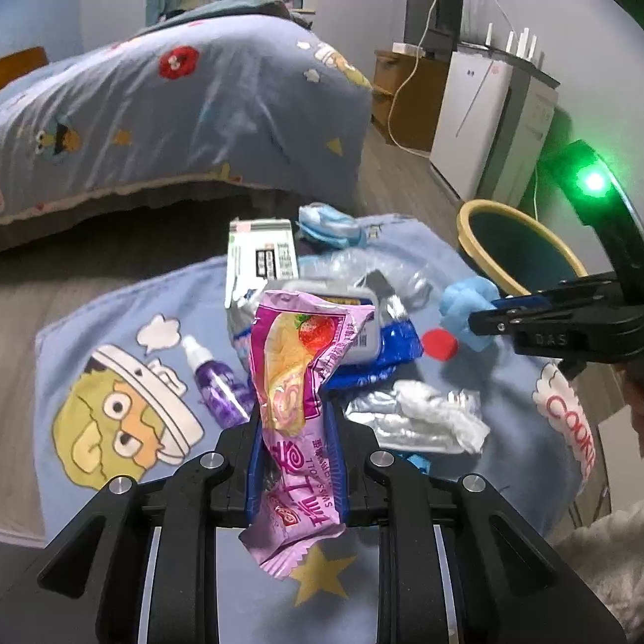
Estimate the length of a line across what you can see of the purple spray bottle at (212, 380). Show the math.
True size ≈ 2.9 cm
Opposite edges: (199, 390), (230, 368)
Size in pixels = √((230 - 199)² + (390 - 368)²) = 38 px
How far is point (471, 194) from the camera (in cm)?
81.3
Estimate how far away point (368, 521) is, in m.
0.062
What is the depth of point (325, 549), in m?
0.171
